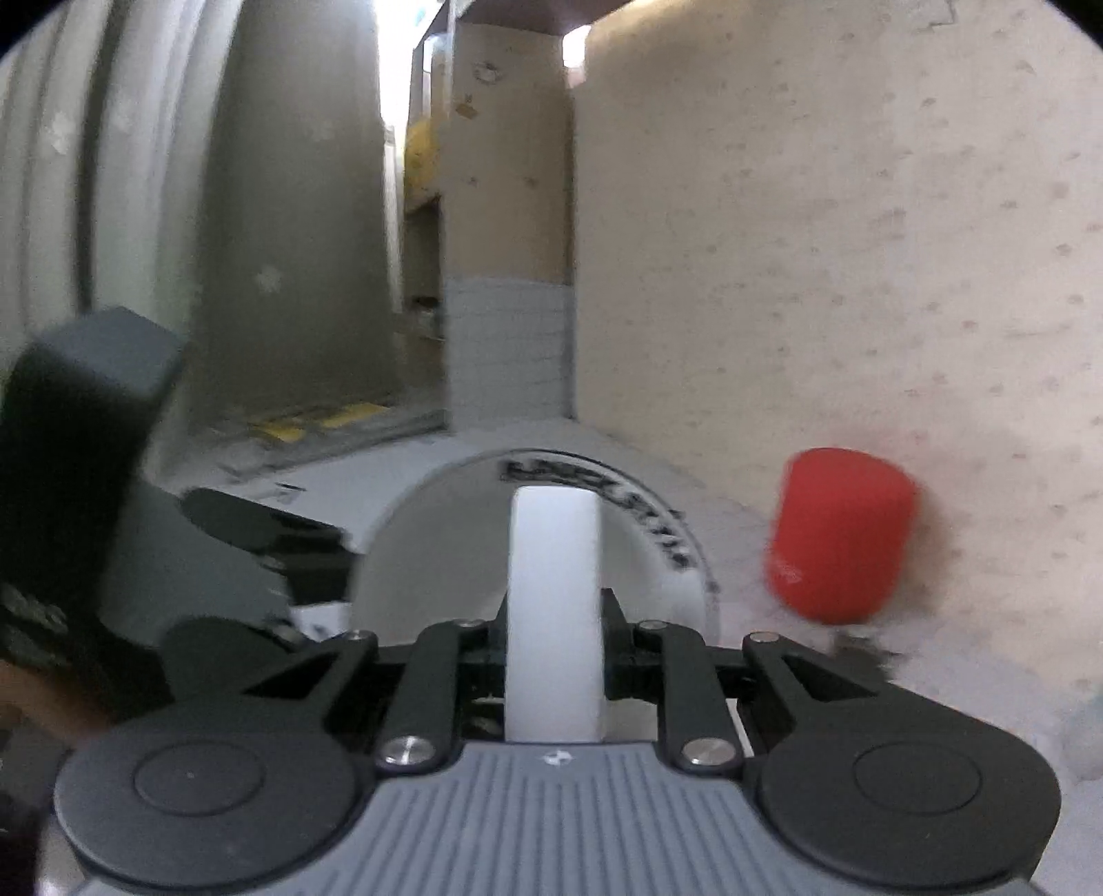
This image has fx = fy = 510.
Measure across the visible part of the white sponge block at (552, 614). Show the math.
Physical size ≈ 1.6 cm
Edge pixels: (507, 614), (600, 614)
Size in pixels = 600 − 507 = 93 px
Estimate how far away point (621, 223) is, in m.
0.422
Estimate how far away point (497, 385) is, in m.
0.532
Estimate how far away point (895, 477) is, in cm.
21.8
